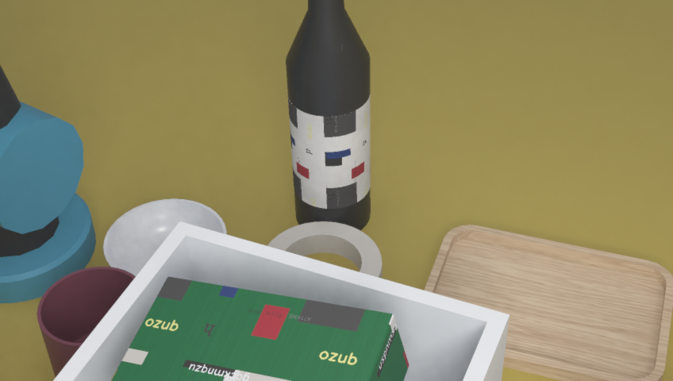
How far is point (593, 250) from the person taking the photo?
3.217 feet

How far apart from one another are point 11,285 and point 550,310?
49.2 centimetres

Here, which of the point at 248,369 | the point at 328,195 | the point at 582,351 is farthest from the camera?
the point at 328,195

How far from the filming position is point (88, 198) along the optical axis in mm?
1077

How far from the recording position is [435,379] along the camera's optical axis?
76.8cm

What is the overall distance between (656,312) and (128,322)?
482 millimetres

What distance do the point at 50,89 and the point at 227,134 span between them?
239 millimetres

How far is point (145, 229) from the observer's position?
1021mm

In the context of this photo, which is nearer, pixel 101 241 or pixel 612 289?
pixel 612 289

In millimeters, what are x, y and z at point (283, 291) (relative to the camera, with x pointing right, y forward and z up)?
(-40, 775, -76)

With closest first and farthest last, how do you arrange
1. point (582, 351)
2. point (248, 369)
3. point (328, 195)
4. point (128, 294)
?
point (248, 369)
point (128, 294)
point (582, 351)
point (328, 195)

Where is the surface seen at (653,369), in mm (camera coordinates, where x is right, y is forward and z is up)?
(271, 884, -153)

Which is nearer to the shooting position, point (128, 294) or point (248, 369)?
point (248, 369)

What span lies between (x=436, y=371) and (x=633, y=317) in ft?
0.845

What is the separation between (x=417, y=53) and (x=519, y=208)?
0.991 ft

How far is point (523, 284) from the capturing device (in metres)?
0.964

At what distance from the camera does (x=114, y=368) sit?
726mm

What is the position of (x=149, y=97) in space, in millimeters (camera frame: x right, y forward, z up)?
(-219, 1214, 109)

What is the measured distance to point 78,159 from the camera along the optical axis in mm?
948

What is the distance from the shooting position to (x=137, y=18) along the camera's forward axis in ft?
4.431

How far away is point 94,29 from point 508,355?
72.9cm

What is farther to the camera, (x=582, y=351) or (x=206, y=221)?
(x=206, y=221)

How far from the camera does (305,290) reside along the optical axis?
2.507 feet
